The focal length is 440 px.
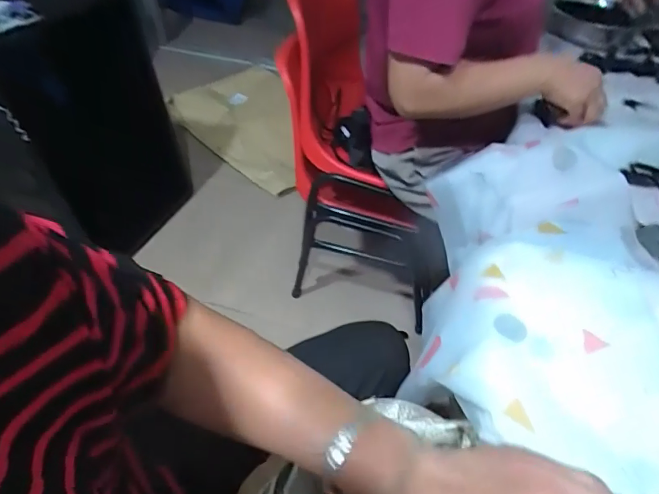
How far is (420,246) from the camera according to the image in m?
0.972

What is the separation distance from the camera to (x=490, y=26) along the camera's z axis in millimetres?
630

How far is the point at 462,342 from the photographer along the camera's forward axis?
420mm

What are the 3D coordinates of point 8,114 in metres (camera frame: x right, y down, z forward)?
(-0.596, -0.245, 0.884)

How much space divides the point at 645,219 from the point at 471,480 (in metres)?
0.444

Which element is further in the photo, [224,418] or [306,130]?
[306,130]

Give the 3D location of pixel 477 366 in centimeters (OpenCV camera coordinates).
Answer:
(13.7, 11.1, 39.4)

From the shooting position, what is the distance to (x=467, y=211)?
571 millimetres

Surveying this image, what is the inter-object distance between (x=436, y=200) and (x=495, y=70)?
7.54 inches

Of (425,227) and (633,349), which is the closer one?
(633,349)

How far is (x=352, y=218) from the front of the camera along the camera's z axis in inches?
37.68

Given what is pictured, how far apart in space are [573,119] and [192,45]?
6.343 feet

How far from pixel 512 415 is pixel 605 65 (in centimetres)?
73.5

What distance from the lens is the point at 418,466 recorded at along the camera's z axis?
251 mm

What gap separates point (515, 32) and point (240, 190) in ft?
3.292

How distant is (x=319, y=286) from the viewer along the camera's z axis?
122.9cm

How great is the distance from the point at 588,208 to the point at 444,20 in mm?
365

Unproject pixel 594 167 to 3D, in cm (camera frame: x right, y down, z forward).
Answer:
(33.2, -9.9, 54.1)

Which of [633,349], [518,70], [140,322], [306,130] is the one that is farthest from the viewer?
[306,130]

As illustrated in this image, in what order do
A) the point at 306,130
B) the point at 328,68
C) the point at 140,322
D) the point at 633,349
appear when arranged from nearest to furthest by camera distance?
1. the point at 140,322
2. the point at 633,349
3. the point at 306,130
4. the point at 328,68

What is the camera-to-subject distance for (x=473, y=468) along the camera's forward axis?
0.243 m

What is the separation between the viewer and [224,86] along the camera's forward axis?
174.1cm

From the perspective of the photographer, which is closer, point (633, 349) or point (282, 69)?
point (633, 349)
